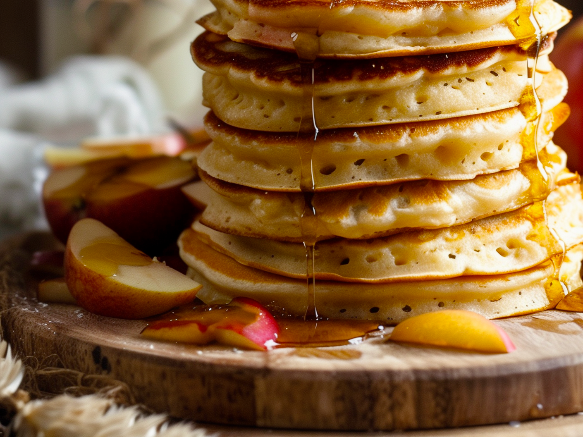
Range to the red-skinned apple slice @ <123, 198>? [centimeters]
Roughly 50.1 cm from the viewpoint.
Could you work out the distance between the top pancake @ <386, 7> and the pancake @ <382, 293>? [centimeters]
Estimated: 8.7 cm.
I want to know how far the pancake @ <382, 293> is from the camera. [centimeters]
Maybe 44.5 cm.
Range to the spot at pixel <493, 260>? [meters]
It's 0.453 m away.
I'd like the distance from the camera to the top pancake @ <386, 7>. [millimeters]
It's roughly 434 mm from the lens.
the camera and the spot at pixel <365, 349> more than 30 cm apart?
yes
